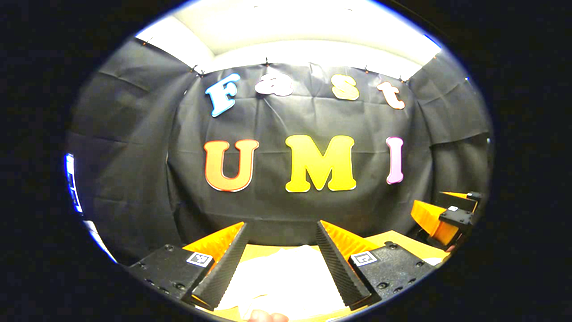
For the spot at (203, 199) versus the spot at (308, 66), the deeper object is the spot at (308, 66).
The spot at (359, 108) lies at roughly 27 in from the camera.
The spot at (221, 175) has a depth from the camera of 26 in.
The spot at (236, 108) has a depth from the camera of 28 in.
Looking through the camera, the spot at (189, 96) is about 27 in away.
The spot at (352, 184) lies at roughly 25 in from the camera.
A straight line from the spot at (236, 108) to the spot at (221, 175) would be 17 in long.
